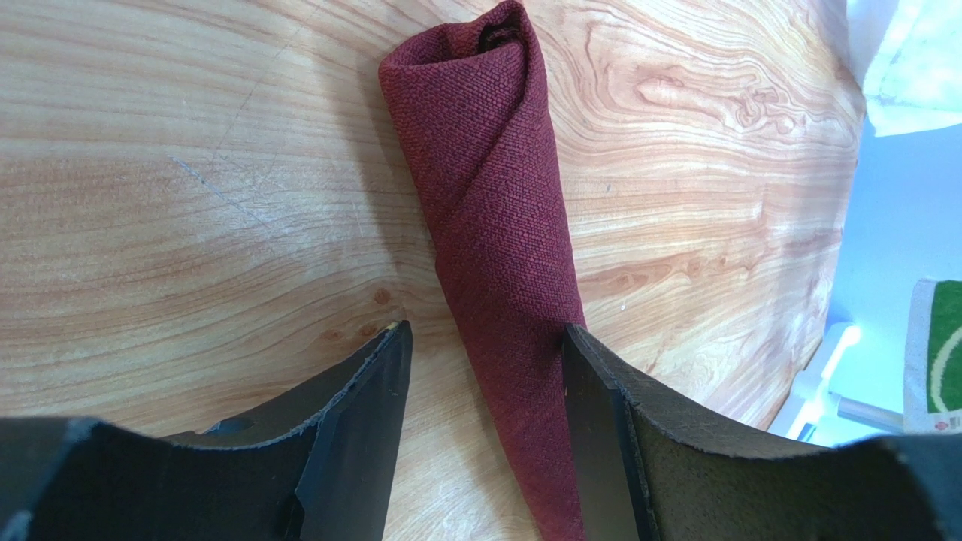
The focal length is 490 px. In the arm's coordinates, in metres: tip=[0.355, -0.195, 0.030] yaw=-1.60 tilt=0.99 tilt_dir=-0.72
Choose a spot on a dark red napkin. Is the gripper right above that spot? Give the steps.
Dark red napkin: pixel (462, 74)
Where the gripper would land: (480, 335)
Error right in the picture ≈ -0.016 m
Error up in the picture ≈ 0.074 m
Picture right, in the arm's axes = (cos(yaw), sin(yaw)) = (cos(-1.60), sin(-1.60)) = (-0.029, -1.000)
Picture up, in the arm's axes = (-sin(yaw), cos(yaw)) = (1.000, -0.029)
Move = error right × picture right + error up × picture up = -0.016 × (-0.029, -1.000) + 0.074 × (1.000, -0.029) = (0.074, 0.014) m
Target = tip + move = (0.355, -0.195) + (0.074, 0.014) = (0.429, -0.181) m
Distance to move = √(0.074² + 0.014²) = 0.075 m
Lined up (within 0.02 m)? 0.075 ≥ 0.02, so no
